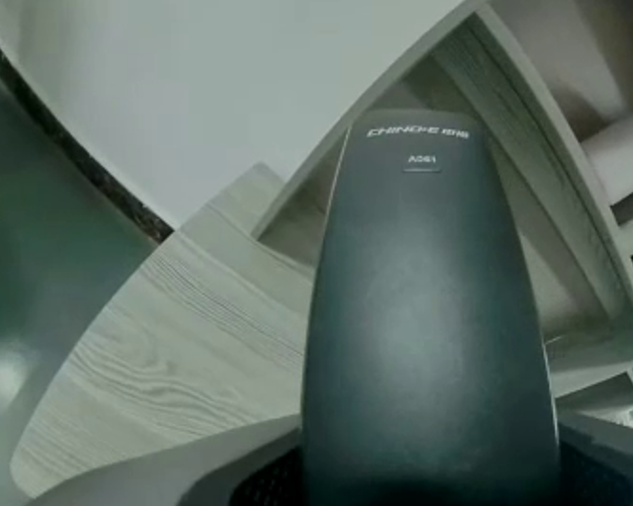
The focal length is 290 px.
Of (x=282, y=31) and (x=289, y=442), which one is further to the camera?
(x=282, y=31)

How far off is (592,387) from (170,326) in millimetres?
931

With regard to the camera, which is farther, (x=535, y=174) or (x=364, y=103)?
(x=535, y=174)

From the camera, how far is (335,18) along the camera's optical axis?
327mm

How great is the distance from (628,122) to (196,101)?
627 millimetres

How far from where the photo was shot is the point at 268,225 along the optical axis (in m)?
0.362

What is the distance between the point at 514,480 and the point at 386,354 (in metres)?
0.047

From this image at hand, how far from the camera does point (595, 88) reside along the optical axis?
0.211 meters

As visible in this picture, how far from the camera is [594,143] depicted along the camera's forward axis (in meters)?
0.201

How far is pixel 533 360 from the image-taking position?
5.8 centimetres

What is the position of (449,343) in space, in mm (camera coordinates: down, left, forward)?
(24, -34, 68)

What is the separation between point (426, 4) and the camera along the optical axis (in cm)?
26.8

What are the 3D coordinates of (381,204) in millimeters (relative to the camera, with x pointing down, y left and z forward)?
(-17, -21, 97)

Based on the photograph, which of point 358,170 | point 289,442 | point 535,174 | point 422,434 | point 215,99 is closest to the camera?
point 422,434

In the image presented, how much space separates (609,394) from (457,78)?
0.839 meters

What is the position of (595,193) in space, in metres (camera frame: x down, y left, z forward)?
(-0.066, -0.260, 0.185)

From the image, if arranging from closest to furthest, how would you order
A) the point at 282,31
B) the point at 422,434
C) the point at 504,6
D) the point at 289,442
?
the point at 422,434 < the point at 289,442 < the point at 504,6 < the point at 282,31

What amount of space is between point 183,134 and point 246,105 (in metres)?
0.162

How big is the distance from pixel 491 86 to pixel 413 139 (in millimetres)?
266

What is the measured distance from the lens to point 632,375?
11.72 inches

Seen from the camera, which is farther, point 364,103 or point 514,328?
point 364,103

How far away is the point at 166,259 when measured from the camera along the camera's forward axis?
0.305 meters

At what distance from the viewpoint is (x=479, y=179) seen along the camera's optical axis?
0.089 m
